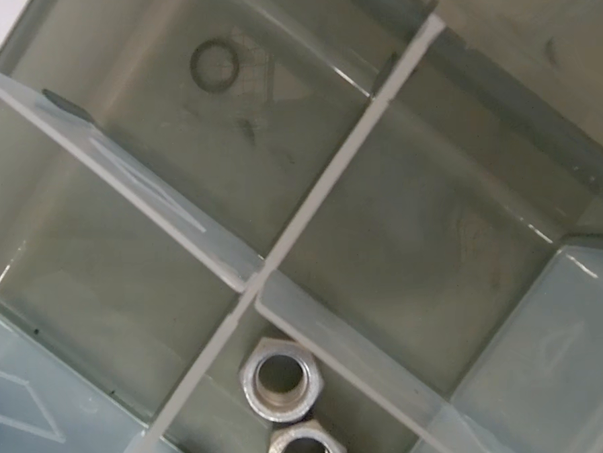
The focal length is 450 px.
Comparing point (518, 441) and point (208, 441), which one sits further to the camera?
point (208, 441)

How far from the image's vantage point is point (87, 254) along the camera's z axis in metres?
0.142

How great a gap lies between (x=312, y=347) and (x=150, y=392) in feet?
0.262

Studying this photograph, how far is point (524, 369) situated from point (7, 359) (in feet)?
0.472

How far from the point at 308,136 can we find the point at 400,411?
8.3 centimetres

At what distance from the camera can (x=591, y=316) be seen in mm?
117

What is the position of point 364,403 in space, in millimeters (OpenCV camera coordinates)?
(20, 54, 147)

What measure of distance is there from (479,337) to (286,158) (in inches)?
3.20

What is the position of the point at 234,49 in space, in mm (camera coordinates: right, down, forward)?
(-21, -52, 143)

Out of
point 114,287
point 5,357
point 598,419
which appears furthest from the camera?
point 114,287

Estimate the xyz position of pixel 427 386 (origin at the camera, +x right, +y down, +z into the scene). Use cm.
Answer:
(4.0, 4.9, 14.8)

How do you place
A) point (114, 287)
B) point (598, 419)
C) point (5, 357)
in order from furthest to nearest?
1. point (114, 287)
2. point (5, 357)
3. point (598, 419)

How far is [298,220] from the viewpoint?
0.296 ft

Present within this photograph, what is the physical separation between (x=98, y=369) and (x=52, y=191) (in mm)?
57

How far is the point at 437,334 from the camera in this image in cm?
14.8

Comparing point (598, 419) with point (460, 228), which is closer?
point (598, 419)

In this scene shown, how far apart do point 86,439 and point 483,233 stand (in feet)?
0.426

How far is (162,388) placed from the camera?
145 millimetres

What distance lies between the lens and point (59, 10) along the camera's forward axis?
10.1 cm

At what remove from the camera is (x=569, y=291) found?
0.426ft

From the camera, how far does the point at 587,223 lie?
135 mm

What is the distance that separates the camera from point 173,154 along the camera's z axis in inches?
5.64

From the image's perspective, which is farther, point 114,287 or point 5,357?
point 114,287
